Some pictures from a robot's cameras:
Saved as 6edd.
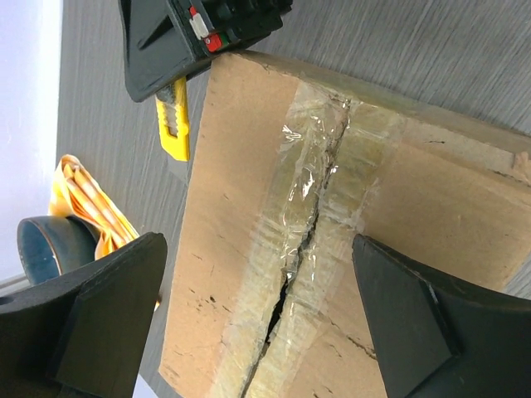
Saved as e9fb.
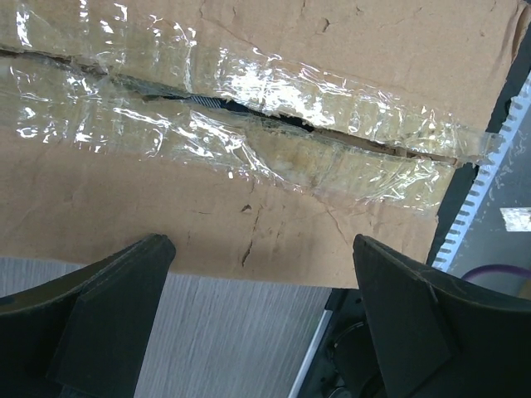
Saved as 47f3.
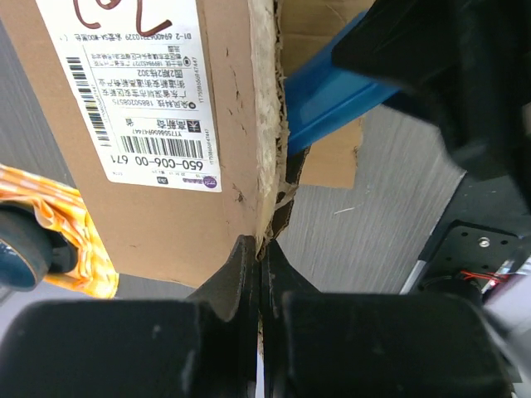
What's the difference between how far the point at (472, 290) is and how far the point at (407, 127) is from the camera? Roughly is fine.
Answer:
3 inches
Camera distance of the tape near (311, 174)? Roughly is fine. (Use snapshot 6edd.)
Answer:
6 inches
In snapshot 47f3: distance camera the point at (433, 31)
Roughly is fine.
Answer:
5 inches
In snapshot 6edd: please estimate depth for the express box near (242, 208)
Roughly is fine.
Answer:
7 inches
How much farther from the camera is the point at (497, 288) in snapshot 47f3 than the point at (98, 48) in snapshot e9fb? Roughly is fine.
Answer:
11 inches
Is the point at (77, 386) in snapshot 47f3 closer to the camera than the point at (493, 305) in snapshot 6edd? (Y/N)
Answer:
Y
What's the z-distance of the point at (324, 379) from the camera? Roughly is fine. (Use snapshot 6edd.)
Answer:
7 inches
